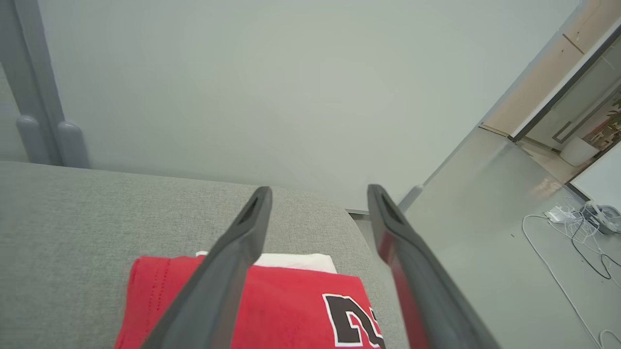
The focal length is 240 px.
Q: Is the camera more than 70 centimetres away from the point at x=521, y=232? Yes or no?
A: Yes.
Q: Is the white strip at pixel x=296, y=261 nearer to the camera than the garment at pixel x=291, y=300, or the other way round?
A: The garment.
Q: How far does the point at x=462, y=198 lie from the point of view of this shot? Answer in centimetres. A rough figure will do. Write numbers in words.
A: One hundred fifty-eight centimetres.
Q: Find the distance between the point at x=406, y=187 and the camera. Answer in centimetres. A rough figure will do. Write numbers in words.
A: Eighty-two centimetres.
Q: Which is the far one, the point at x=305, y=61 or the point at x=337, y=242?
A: The point at x=305, y=61.
